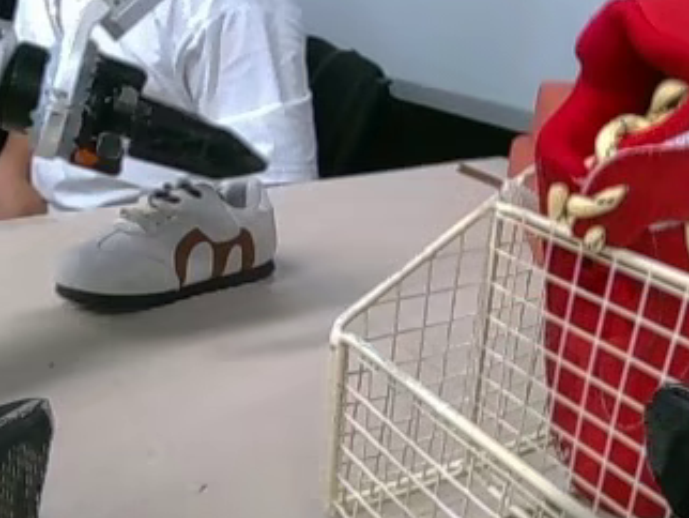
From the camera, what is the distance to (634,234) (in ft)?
0.80

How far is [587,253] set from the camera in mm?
257

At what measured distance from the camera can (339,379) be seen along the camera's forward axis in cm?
26.9

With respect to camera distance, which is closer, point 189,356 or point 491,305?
point 491,305

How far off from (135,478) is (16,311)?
19.3cm

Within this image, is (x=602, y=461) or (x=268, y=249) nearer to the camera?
(x=602, y=461)

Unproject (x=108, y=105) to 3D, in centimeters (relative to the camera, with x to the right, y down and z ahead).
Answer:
(-12.6, -8.0, 44.3)

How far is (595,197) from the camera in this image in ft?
0.78

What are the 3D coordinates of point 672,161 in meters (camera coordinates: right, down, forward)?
(0.087, -0.025, 0.232)

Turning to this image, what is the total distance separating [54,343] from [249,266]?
14.2 centimetres

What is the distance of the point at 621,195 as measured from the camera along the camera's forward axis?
9.26 inches

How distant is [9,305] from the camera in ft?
1.67

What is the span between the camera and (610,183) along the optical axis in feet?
0.78

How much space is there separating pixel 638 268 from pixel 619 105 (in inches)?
2.11

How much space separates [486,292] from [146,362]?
0.22m

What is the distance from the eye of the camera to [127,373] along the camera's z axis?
0.44 m

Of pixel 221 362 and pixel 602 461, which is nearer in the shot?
pixel 602 461

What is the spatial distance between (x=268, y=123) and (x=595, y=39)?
2.206 ft

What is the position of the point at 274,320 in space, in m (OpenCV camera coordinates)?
(-0.044, 0.038, 0.510)

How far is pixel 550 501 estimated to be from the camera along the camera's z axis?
0.20m

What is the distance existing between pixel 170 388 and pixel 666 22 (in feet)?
0.95
